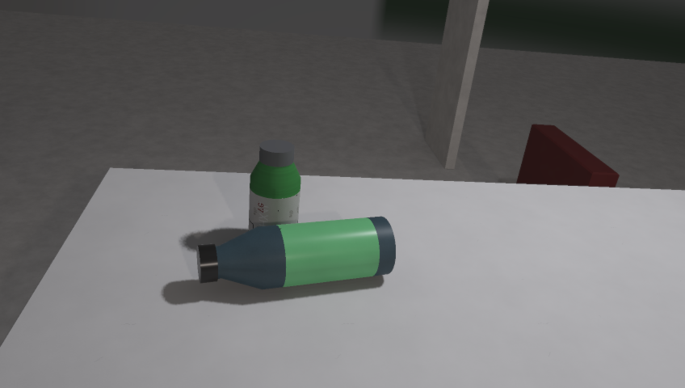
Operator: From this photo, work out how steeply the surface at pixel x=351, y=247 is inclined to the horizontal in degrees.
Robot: 54
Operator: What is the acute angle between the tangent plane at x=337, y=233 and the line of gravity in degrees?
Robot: 67
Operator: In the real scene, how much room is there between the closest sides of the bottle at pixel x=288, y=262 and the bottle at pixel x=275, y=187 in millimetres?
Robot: 13
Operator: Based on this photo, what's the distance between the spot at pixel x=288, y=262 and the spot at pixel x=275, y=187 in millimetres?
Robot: 72
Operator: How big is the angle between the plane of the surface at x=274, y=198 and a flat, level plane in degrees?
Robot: 89
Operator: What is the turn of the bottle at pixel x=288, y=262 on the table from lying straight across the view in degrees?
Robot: 19
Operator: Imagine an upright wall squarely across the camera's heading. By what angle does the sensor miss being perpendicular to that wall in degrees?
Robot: 64
